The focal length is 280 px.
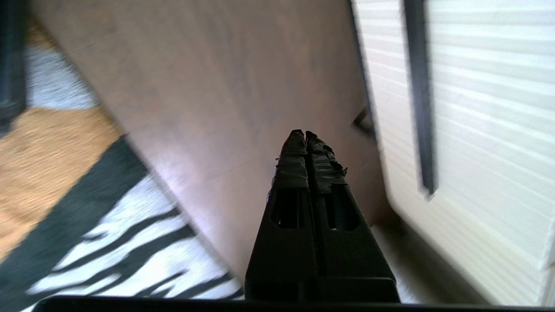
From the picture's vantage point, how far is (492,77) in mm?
237

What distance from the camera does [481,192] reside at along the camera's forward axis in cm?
30.9

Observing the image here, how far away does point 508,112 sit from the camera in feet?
0.78

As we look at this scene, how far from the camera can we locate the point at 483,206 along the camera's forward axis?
0.32m

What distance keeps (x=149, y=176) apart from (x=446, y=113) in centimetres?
52.7

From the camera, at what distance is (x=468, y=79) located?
257mm

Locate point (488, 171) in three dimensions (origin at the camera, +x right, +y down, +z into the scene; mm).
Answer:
(216, 15, 287)

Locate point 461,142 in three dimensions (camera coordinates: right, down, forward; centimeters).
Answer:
(19.9, -1.6, 30.2)

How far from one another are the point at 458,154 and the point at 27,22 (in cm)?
60.6

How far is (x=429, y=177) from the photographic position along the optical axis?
37.8 cm

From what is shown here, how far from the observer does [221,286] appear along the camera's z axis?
768 mm

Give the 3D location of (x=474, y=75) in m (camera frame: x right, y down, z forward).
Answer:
(0.176, -0.074, 0.250)

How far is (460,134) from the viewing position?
0.30m

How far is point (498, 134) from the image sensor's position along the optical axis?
256 millimetres
